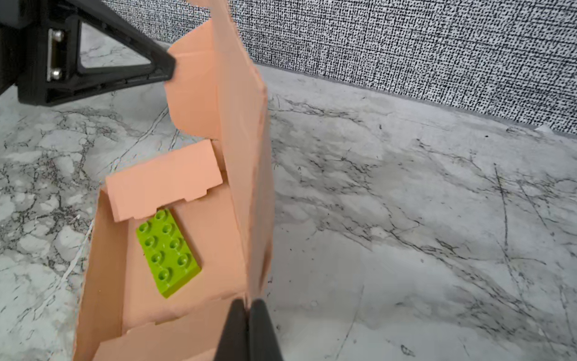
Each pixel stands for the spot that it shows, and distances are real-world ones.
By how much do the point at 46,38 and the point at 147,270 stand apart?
0.526 feet

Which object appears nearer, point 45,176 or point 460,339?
point 460,339

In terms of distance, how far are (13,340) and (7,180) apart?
0.561ft

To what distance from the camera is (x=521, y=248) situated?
0.289 m

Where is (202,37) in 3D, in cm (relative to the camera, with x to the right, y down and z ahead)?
(-5.8, -8.8, 19.1)

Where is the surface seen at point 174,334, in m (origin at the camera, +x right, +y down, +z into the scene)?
(-0.071, 0.087, 0.194)

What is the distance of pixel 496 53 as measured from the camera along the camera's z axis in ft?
1.274

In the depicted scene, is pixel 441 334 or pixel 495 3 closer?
pixel 441 334

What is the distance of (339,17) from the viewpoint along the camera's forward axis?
420mm

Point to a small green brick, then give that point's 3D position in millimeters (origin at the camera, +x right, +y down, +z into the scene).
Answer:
(168,254), at (-90, 51, 229)

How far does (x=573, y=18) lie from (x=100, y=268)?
19.51 inches

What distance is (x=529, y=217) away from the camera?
1.015ft

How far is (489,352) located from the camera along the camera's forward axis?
23.8cm

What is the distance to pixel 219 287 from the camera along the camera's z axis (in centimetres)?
22.3

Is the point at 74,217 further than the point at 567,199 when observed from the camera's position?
No

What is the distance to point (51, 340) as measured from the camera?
217mm

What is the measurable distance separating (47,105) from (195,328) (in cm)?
15.4

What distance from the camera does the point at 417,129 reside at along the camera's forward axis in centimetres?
37.9
